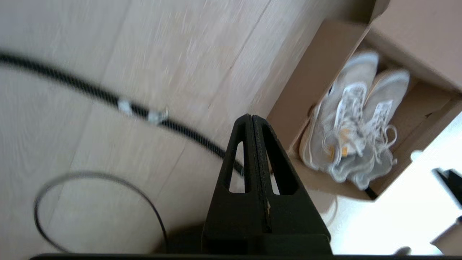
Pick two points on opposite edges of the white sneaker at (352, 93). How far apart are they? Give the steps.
Actual size ≈ 25.5 cm
Opposite edges: (321, 170), (370, 51)
Size in the image = √((370 − 321)² + (170 − 51)²) = 129 px
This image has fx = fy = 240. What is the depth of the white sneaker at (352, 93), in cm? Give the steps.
Distance from the camera = focal length × actual size ÷ size in the image = 240 × 25.5 ÷ 129 = 47.4 cm
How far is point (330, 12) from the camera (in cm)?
45.0
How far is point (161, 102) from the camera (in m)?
0.48
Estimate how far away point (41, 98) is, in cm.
42.9
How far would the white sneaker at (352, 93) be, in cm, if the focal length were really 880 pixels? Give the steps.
Distance from the camera = focal length × actual size ÷ size in the image = 880 × 25.5 ÷ 129 = 174.0 cm
